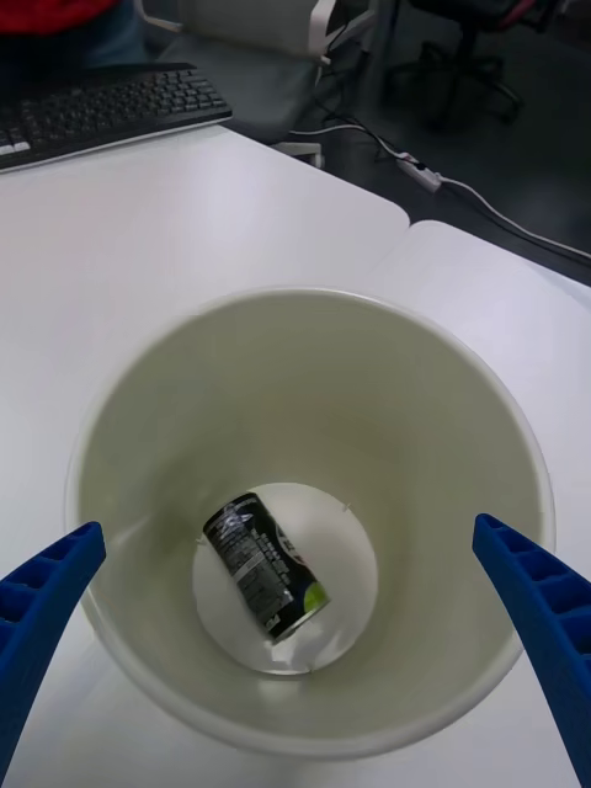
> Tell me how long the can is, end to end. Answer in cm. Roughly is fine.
It's 10 centimeters long.
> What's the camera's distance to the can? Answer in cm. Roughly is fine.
It's about 35 centimeters away.
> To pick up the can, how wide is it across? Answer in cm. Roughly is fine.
Just about 5 centimeters.
